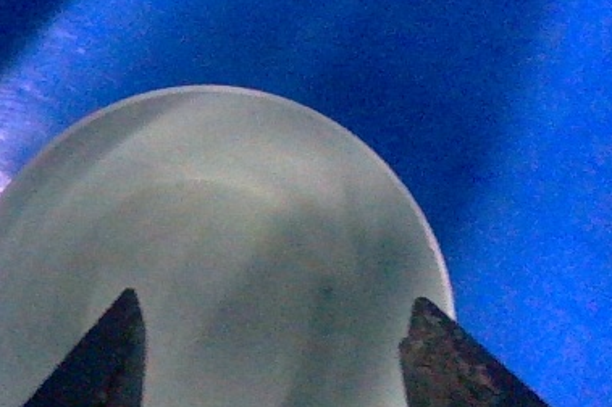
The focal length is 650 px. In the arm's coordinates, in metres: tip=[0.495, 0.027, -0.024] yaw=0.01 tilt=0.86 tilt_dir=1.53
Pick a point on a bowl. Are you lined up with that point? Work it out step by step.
Bowl: pixel (189, 299)
Spot straight below the gripper: (232, 349)
Offset right in the image ~ -0.013 m
Offset up in the image ~ 0.014 m
Image right, in the arm's axes = (cos(yaw), sin(yaw)) = (cos(0.01), sin(0.01)) = (1.000, 0.010)
Image up, in the arm's axes = (-sin(yaw), cos(yaw)) = (-0.010, 1.000)
Move = offset right * image right + offset up * image up = -0.013 * (1.000, 0.010) + 0.014 * (-0.010, 1.000) = (-0.013, 0.014) m
Goal = tip + move = (0.495, 0.027) + (-0.013, 0.014) = (0.482, 0.041) m
Distance to move = sqrt((-0.013)**2 + 0.014**2) = 0.019 m
Lined up (within 0.02 m)? 0.019 < 0.02, so yes
